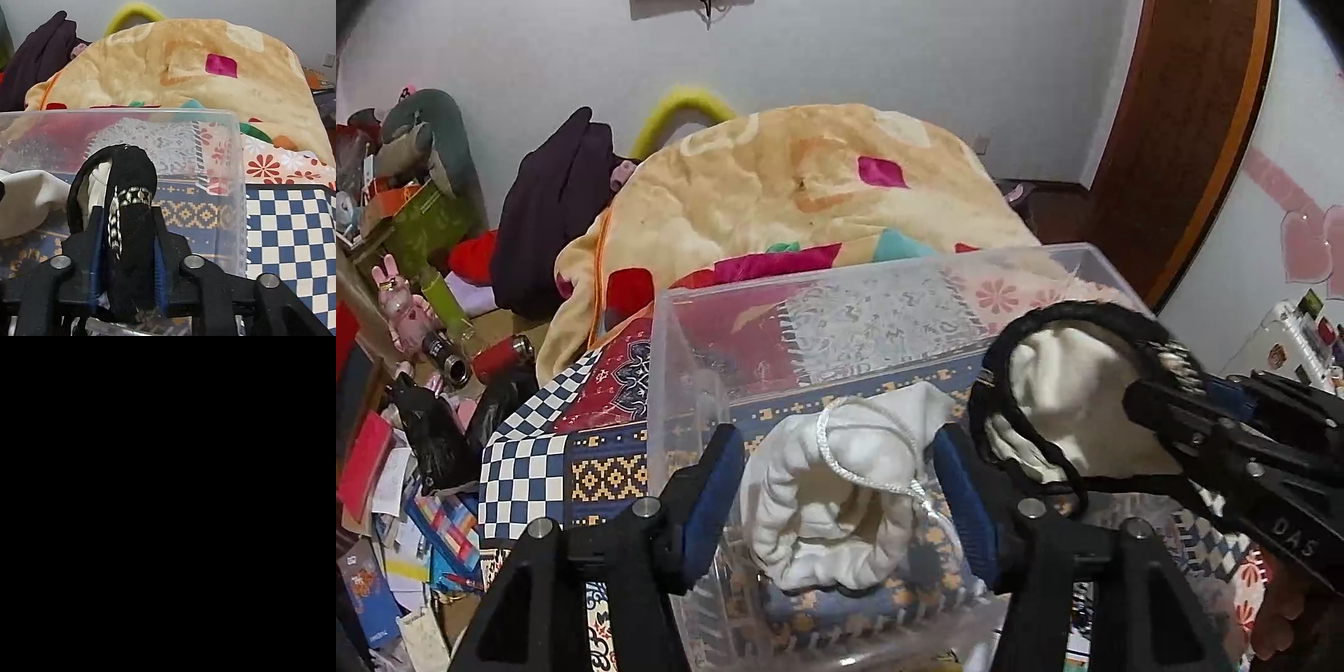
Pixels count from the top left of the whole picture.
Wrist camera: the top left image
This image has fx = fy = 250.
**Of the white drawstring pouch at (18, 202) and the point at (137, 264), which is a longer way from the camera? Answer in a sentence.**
Given the white drawstring pouch at (18, 202) and the point at (137, 264), the farther one from the lens is the white drawstring pouch at (18, 202).

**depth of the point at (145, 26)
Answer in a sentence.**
Measured from the camera, the point at (145, 26) is 66.7 cm away.

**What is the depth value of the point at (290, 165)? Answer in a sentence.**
The point at (290, 165) appears at a camera distance of 27.1 cm.

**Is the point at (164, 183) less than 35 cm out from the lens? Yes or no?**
yes

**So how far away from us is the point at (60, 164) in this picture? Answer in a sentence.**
The distance between the lens and the point at (60, 164) is 24.9 cm.

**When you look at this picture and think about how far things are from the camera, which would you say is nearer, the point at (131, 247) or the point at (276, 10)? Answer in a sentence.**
In this photo, of the point at (131, 247) and the point at (276, 10), the one closer to the camera is the point at (131, 247).

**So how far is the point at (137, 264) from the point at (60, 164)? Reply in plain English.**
Straight-line distance, the point at (137, 264) to the point at (60, 164): 19.5 cm.

